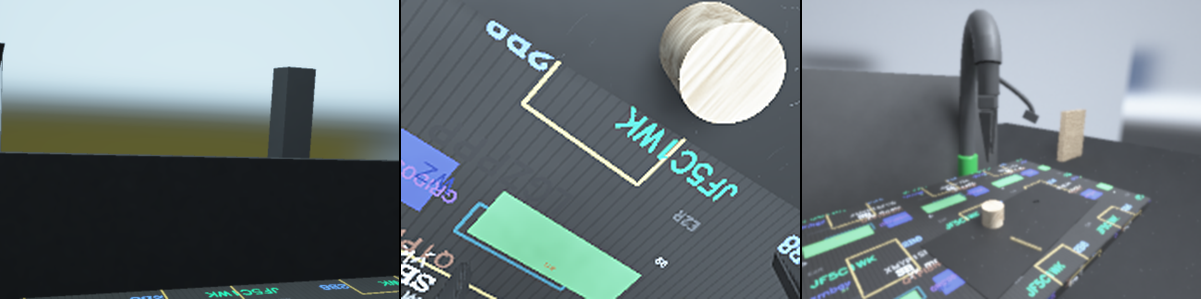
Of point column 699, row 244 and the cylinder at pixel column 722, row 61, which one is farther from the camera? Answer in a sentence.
Point column 699, row 244 is further.

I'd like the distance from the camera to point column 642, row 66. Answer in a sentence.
It's 26 centimetres away.

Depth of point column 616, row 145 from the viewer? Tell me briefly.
Roughly 29 centimetres.

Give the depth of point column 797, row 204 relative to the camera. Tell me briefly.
Somewhere near 32 centimetres.

